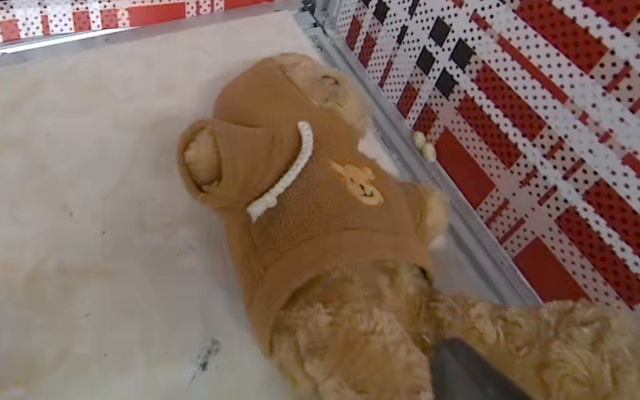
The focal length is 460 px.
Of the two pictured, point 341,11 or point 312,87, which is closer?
point 312,87

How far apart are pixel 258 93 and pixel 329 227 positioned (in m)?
0.10

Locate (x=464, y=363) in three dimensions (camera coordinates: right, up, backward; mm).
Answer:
(25, -27, -100)

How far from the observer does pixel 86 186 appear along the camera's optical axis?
345mm

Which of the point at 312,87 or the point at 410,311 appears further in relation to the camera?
the point at 312,87

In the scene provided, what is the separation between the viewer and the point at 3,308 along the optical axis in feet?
0.92

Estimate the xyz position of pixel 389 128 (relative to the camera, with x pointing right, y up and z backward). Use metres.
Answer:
(0.069, 0.074, -0.519)

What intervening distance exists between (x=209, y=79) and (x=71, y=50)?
0.535ft

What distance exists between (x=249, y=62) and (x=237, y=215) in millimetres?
240

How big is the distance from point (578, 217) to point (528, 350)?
0.17 meters

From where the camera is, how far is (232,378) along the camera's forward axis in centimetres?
30.3

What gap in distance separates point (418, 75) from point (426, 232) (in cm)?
20.3

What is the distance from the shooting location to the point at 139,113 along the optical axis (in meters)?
0.40

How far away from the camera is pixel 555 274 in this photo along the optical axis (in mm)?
438

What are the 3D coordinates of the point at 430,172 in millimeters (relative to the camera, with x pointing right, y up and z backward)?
(104, 30, -500)

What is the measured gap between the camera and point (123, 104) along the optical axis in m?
0.40

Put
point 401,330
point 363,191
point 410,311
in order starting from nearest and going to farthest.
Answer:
point 401,330 → point 410,311 → point 363,191

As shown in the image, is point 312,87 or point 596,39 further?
point 596,39

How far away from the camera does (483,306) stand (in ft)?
0.93

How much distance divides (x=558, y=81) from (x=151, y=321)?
332 mm

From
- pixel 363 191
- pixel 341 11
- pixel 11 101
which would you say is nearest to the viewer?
pixel 363 191

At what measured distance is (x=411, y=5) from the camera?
1.543ft

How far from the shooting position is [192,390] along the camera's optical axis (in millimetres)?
292
